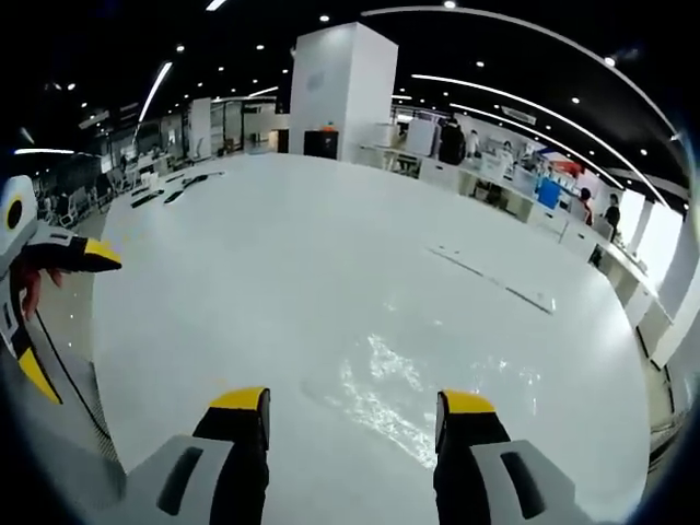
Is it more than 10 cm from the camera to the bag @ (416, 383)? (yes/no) Yes
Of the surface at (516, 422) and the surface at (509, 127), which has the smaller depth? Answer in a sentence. Of the surface at (509, 127) and the surface at (516, 422), the one nearer the lens is the surface at (516, 422).
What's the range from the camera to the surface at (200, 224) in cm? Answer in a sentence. In camera coordinates, the surface at (200, 224) has a depth of 45.6 cm.
